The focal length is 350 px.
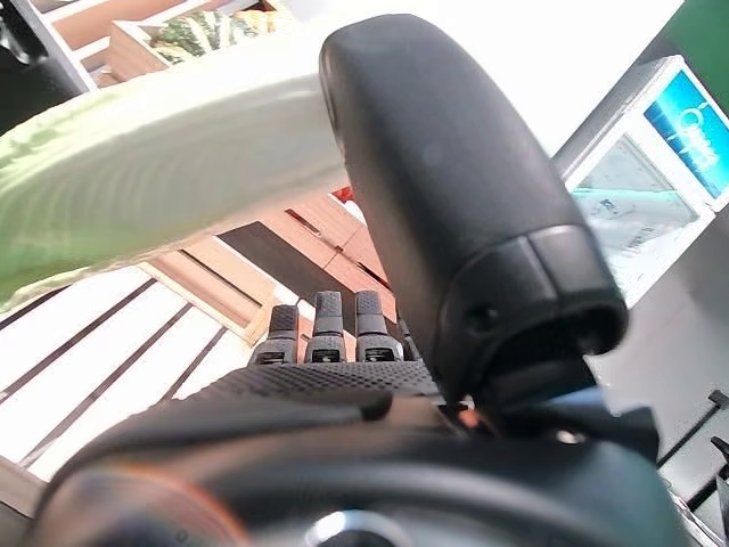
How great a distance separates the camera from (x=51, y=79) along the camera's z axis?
0.207 meters

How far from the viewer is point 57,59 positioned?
0.673ft

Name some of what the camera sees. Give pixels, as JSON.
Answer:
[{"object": "pale stalk", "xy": [171, 148]}]

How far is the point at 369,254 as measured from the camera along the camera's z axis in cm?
54.9

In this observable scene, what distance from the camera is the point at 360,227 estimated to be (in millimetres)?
533
